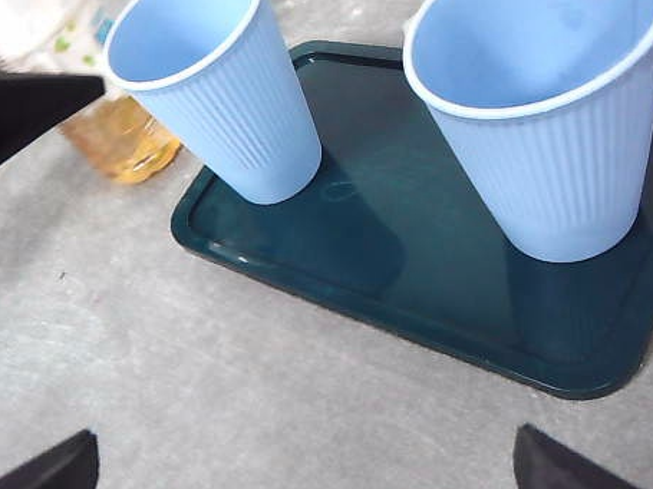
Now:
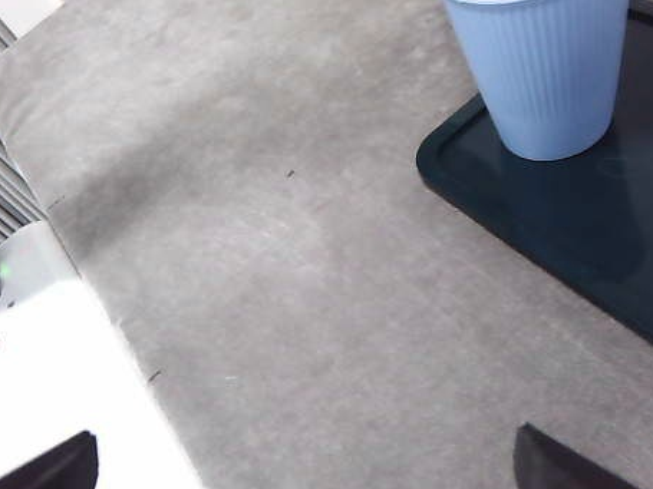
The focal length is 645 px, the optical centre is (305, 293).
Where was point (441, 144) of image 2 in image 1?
[190, 210]
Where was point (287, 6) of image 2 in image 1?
hidden
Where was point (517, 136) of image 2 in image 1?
[248, 187]
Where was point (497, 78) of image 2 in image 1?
[207, 144]
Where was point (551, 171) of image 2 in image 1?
[286, 209]
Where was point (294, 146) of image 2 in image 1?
[61, 248]
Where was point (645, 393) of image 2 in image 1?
[403, 381]
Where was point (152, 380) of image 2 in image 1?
out of view
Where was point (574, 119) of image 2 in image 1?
[284, 161]
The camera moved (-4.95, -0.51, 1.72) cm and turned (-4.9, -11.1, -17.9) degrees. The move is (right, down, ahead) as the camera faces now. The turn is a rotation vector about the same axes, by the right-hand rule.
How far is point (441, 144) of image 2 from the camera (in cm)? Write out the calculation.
In image 1: (190, 210)
Lens distortion: small
Without the rotation = (190, 210) rotated by (4.9, 11.1, 17.9) degrees = (353, 143)
Parallax in x = 353 - 441 = -88 px
Pixels from centre = 353 - 305 = 48 px
Depth = (focal length * move right - pixels from centre * move ahead) / parallax = (645 * (-4.95) - 48 * 1.72) / (-88) = (-3192.75 - 82.56) / (-88) = -3275.31 / (-88) = 37.2 cm
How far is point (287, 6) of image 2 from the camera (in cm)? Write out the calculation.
In image 1: hidden, so can't triangulate
Estimated depth ≈ 54.8 cm
